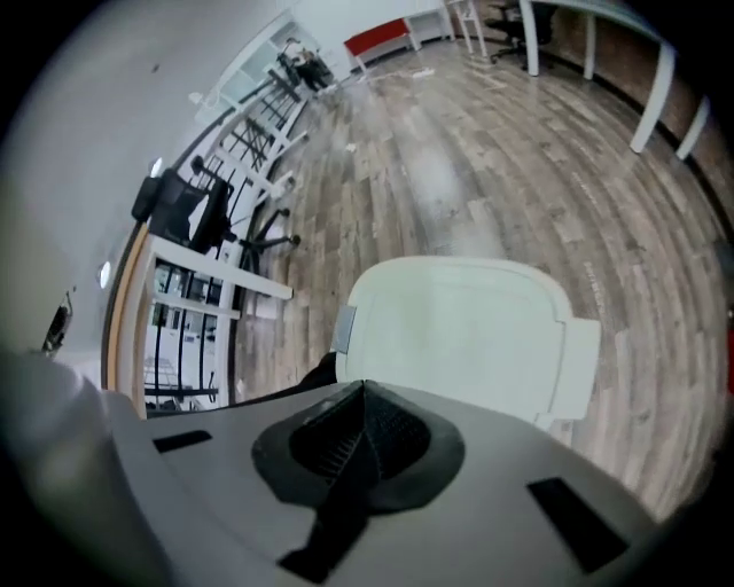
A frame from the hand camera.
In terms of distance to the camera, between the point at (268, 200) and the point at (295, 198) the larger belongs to the point at (268, 200).
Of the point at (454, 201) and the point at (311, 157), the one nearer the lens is the point at (454, 201).
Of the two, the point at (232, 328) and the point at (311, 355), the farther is the point at (232, 328).
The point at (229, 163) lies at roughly 1.01 metres from the camera.
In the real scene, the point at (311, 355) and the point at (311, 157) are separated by 1.69 metres, point to point.
